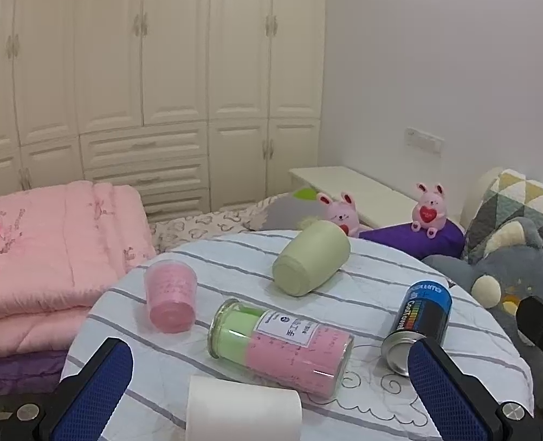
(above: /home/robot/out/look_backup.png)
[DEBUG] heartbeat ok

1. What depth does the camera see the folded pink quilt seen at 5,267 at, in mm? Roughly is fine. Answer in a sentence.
From the lens, the folded pink quilt seen at 5,267 is about 696 millimetres away.
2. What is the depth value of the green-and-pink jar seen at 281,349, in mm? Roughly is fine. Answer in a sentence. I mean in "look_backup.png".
From where the picture was taken, the green-and-pink jar seen at 281,349 is about 280 millimetres away.
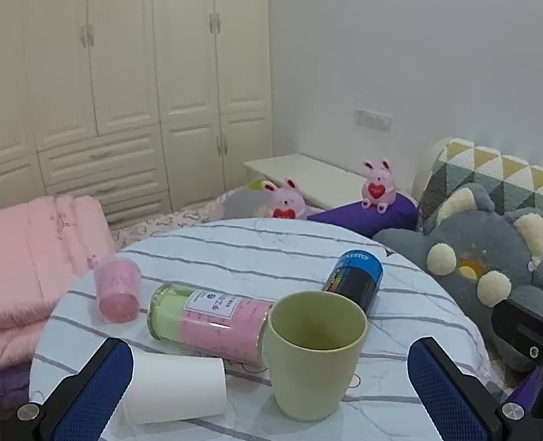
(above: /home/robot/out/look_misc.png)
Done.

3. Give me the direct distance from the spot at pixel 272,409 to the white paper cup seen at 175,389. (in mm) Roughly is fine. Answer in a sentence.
Measured in 3D, the distance from the spot at pixel 272,409 to the white paper cup seen at 175,389 is 94 millimetres.
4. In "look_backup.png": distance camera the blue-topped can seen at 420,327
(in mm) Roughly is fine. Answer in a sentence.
Relative to the camera, the blue-topped can seen at 420,327 sits at a depth of 297 millimetres.
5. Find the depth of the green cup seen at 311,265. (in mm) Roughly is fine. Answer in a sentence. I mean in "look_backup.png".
From where the picture was taken, the green cup seen at 311,265 is about 427 millimetres away.
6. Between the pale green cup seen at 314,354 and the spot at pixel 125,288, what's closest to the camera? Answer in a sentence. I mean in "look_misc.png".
Measured from the camera, the closer of the pale green cup seen at 314,354 and the spot at pixel 125,288 is the pale green cup seen at 314,354.
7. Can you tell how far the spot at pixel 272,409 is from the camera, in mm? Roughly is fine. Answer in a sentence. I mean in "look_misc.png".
The estimated depth of the spot at pixel 272,409 from the camera is 271 millimetres.
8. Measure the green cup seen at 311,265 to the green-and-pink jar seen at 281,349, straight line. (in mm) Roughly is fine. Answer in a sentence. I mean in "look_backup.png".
The vector from the green cup seen at 311,265 to the green-and-pink jar seen at 281,349 has a length of 163 millimetres.
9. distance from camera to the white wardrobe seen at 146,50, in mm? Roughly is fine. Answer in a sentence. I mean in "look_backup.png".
The distance between the lens and the white wardrobe seen at 146,50 is 1654 millimetres.
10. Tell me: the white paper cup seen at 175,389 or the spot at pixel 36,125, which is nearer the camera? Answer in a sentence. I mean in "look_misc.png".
The nearer to the camera, of the white paper cup seen at 175,389 and the spot at pixel 36,125, is the white paper cup seen at 175,389.
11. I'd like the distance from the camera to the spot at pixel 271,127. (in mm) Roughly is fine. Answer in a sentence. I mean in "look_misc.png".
The photo places the spot at pixel 271,127 at a depth of 2325 millimetres.
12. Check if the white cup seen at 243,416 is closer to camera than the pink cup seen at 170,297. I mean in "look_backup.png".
yes
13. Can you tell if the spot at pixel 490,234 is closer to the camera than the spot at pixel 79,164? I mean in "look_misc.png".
yes
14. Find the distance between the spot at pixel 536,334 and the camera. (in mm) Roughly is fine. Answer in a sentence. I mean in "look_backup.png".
The z-distance from the camera to the spot at pixel 536,334 is 107 millimetres.
